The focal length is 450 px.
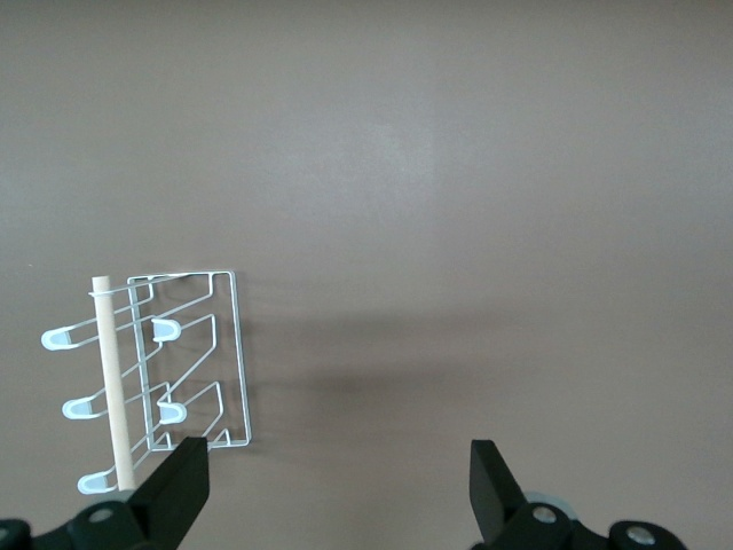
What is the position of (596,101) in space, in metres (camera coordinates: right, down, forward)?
(0.269, -0.212, 0.524)

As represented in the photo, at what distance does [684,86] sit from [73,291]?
2.584ft

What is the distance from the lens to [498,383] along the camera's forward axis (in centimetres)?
56.4

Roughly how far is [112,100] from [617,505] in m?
0.822

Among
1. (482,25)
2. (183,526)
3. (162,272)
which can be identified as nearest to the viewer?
(183,526)

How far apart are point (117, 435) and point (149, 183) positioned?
0.299m

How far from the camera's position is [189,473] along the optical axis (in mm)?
134

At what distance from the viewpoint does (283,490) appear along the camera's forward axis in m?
0.586

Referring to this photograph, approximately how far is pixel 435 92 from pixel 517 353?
1.100 feet

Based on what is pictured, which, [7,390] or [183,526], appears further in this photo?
[7,390]

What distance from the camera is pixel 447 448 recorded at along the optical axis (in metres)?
0.575

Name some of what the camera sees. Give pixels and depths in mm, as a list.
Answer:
- rack (189, 361): 568 mm

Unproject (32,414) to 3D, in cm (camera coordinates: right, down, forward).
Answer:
(-44.4, 17.7, 57.9)

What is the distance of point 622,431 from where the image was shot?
569 millimetres

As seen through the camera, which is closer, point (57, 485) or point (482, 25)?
point (482, 25)

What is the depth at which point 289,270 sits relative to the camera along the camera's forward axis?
552 millimetres

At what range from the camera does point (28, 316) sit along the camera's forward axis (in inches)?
22.22

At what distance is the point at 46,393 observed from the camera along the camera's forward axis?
22.67 inches
